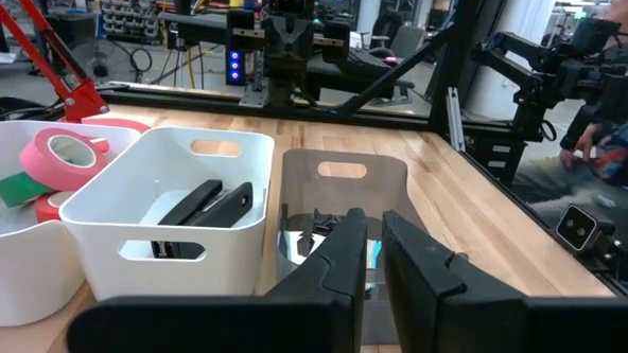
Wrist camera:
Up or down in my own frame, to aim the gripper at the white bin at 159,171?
down
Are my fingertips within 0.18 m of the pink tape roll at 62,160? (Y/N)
N
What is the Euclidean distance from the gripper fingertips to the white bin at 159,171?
approximately 36.6 cm
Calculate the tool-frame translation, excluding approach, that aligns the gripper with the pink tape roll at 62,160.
left by 27.5 cm, then down by 4.9 cm
